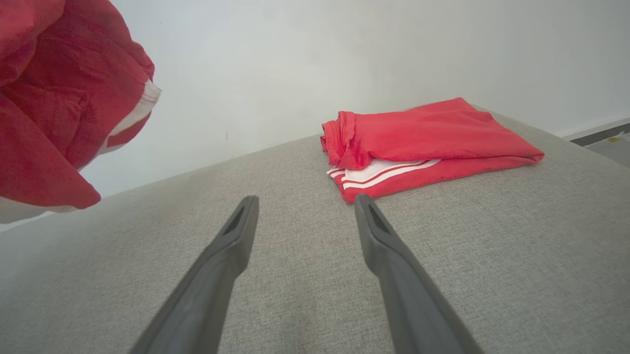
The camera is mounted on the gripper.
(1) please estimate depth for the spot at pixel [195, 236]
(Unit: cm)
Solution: About 24.7 centimeters from the camera.
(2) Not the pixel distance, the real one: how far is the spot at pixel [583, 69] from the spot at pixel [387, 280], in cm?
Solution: Straight line: 89.8 centimeters.
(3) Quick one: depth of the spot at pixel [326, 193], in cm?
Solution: Estimated at 26.0 centimeters.
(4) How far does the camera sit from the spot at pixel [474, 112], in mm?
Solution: It's about 293 millimeters away.
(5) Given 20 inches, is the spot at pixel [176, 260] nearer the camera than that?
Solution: Yes.
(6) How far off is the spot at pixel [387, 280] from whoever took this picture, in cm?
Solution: Roughly 7.5 centimeters from the viewpoint.
